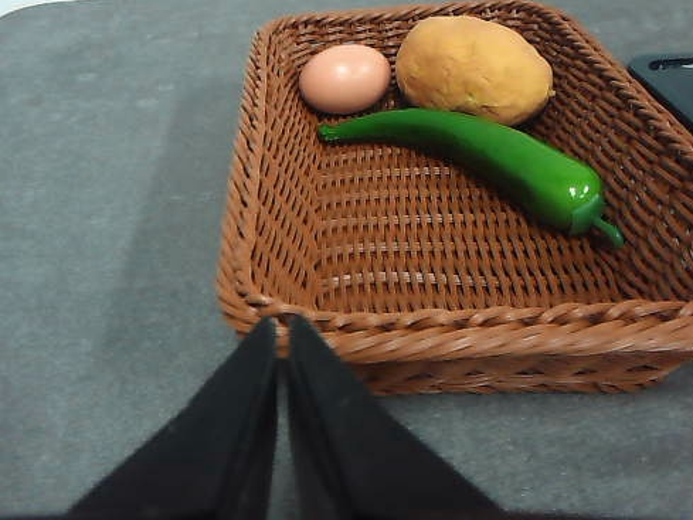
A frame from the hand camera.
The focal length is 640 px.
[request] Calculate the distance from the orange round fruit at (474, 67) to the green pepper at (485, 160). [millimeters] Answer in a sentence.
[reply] Measured in 3D, the distance from the orange round fruit at (474, 67) to the green pepper at (485, 160) is 63 mm.
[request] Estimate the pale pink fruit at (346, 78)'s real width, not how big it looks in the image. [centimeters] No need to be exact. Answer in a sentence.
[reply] The physical width of the pale pink fruit at (346, 78) comes out to 6 cm.
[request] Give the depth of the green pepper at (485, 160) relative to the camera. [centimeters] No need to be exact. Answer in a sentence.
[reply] From the lens, the green pepper at (485, 160) is about 32 cm away.
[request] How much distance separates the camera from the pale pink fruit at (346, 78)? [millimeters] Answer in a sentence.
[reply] Seen from the camera, the pale pink fruit at (346, 78) lies at a depth of 398 mm.
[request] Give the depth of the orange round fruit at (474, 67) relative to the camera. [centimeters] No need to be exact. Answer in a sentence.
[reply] The orange round fruit at (474, 67) sits 36 cm from the camera.
